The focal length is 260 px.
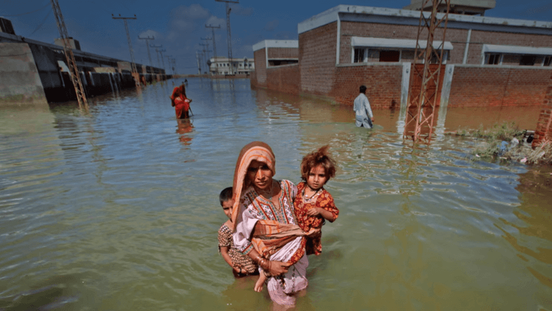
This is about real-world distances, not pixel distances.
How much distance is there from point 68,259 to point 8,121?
14.3 metres

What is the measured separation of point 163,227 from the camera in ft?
12.3

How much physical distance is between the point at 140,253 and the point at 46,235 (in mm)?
1474

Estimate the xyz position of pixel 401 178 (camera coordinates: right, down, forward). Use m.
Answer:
(2.48, 0.46, 5.14)

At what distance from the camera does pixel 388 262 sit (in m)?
2.97

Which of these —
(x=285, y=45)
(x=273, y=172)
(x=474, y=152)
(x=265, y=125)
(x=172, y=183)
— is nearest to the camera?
(x=273, y=172)

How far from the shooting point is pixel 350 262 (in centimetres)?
299

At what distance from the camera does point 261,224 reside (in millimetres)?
1838

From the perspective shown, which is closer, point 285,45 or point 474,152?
point 474,152

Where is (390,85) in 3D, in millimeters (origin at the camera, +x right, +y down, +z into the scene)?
(6352, -3860, 14453)

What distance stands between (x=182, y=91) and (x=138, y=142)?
13.6 feet

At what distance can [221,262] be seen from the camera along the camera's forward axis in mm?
3029

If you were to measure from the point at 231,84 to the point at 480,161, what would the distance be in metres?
49.9

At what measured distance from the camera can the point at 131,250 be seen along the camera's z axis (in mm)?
3246

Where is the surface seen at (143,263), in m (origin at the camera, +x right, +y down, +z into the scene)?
(-1.54, 1.26, 3.04)

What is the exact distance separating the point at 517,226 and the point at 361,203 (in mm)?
2013

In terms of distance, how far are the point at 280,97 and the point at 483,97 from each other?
1480 cm

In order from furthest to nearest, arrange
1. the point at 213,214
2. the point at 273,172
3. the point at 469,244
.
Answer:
1. the point at 213,214
2. the point at 469,244
3. the point at 273,172

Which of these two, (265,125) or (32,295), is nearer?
(32,295)

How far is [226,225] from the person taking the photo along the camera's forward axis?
2.29 m

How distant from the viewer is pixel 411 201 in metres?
4.27

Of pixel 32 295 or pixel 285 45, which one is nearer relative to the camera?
pixel 32 295

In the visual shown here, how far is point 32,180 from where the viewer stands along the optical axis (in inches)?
207
